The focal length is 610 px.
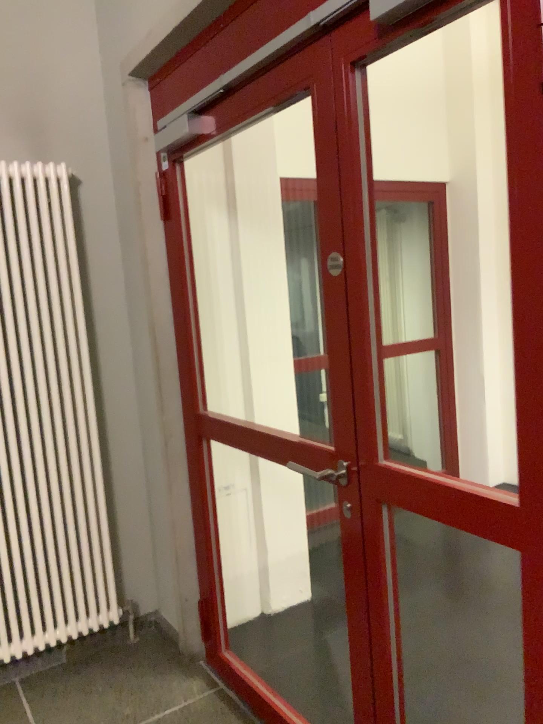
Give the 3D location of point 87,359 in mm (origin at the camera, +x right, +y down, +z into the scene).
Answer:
(-801, 22, 2666)

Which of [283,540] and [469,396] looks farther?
[469,396]

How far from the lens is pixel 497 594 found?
290 centimetres

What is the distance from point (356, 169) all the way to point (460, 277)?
10.2 ft

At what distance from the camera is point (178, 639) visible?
265 cm

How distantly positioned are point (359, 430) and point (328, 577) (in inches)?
76.2

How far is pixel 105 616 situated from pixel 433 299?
299 centimetres

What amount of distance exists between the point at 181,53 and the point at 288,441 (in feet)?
4.46

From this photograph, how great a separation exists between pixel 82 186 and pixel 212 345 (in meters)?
0.89

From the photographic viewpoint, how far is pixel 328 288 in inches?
59.9

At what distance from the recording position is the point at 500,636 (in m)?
2.56

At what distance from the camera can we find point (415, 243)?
16.0 feet

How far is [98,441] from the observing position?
275cm

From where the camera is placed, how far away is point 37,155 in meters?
2.53

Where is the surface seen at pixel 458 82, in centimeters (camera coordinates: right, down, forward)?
(126, -182, 406)

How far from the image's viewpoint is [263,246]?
110 inches

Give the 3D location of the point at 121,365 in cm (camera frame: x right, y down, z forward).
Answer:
(-66, 5, 270)

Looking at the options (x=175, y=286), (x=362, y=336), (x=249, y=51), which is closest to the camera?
(x=362, y=336)

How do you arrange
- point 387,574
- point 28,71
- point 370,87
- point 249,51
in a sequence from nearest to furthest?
point 387,574 < point 249,51 < point 28,71 < point 370,87

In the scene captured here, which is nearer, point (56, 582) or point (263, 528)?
point (56, 582)

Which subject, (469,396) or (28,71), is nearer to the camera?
(28,71)

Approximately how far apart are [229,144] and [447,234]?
2.18m

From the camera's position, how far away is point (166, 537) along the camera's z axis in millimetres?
2721
